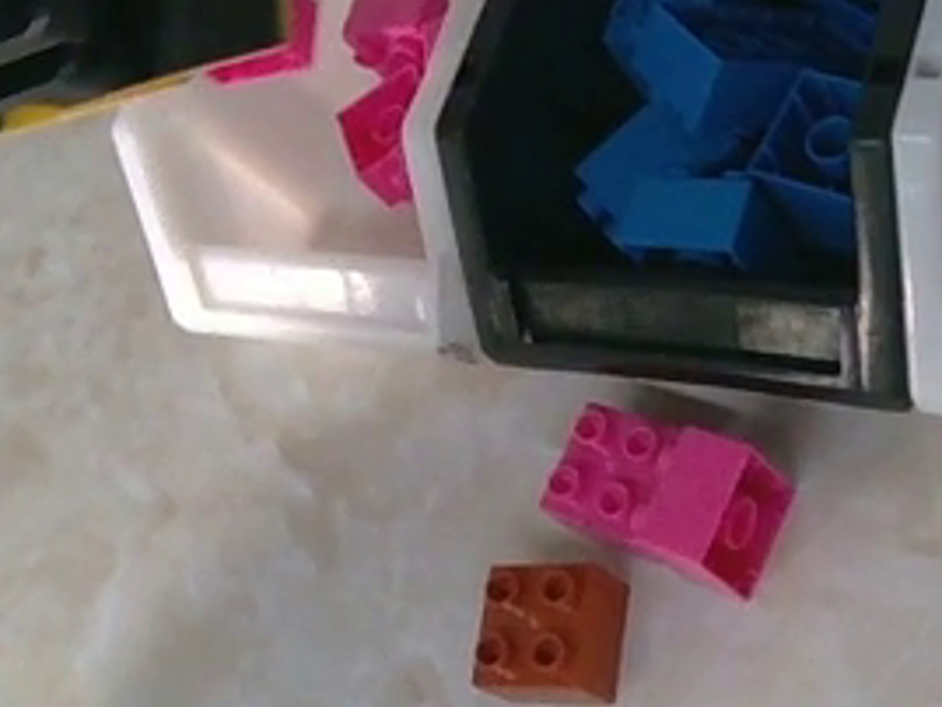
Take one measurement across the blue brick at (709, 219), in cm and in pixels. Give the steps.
Real span: about 3.9 cm
Opposite edges: (627, 208), (783, 229)
Span in pixels = sqrt((783 - 627)^2 + (229 - 208)^2) = 157 px
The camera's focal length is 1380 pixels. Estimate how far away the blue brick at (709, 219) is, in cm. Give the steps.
Distance = focal length * real span / span in pixels = 1380 * 3.9 / 157 = 34.3 cm
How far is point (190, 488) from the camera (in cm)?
44.3
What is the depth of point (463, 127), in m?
0.34
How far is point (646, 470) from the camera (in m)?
0.35
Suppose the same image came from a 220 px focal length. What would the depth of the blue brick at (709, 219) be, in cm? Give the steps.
Distance = focal length * real span / span in pixels = 220 * 3.9 / 157 = 5.5 cm
